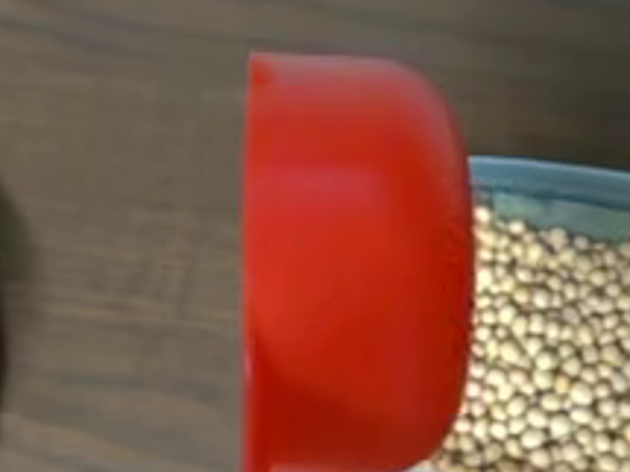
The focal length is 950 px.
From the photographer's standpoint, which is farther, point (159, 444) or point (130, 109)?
point (130, 109)

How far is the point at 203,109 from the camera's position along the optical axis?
417 mm

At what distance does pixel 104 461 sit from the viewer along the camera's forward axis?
1.216 feet

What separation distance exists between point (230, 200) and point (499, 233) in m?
0.120

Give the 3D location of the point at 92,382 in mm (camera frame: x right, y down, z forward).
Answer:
(-91, 60, 381)

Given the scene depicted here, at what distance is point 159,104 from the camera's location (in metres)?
0.419

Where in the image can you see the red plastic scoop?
[353,274]

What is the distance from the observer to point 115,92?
42.2 cm

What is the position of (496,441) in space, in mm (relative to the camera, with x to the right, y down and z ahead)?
(60, 68, 316)

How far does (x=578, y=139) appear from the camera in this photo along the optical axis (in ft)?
1.323

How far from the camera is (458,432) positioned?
0.315 meters

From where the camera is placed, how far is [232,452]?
0.369 m

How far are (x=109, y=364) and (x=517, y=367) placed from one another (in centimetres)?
16.4

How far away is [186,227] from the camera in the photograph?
400 mm

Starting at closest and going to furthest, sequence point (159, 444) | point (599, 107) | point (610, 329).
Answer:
point (610, 329), point (159, 444), point (599, 107)

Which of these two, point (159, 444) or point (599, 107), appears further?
point (599, 107)

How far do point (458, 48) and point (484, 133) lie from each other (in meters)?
0.041

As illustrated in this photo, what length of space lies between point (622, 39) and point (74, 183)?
0.785ft
